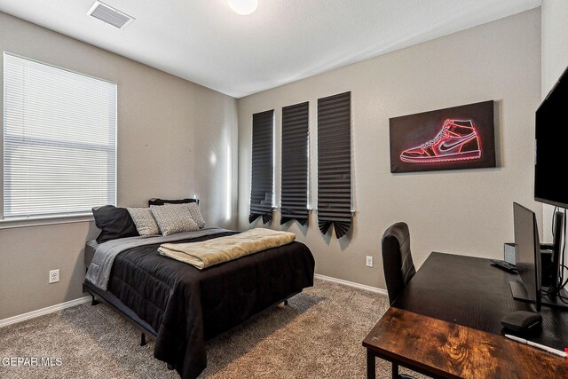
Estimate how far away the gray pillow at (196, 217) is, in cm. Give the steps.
Opposite edges: (191, 202), (201, 228)
Physical span ≈ 36.7 cm
Span in pixels = sqrt((201 - 191)^2 + (228 - 202)^2) = 28 px
Focal length ≈ 260 px
Distance from the camera = focal length * physical span / span in pixels = 260 * 36.7 / 28 = 340.8 cm
